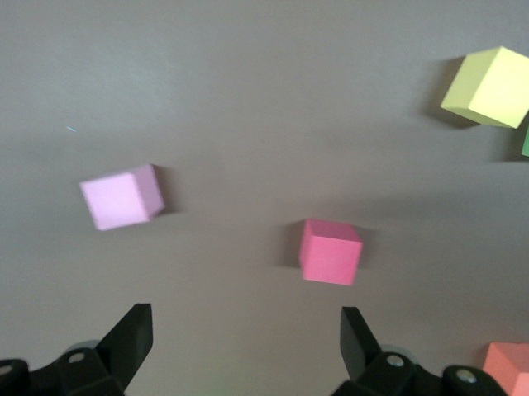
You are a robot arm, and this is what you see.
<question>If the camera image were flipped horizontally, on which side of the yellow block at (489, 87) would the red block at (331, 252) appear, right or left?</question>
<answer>right</answer>
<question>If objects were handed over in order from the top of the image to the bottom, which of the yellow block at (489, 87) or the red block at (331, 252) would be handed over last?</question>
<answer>the red block</answer>
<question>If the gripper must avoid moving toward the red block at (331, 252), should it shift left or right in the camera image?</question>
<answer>left</answer>
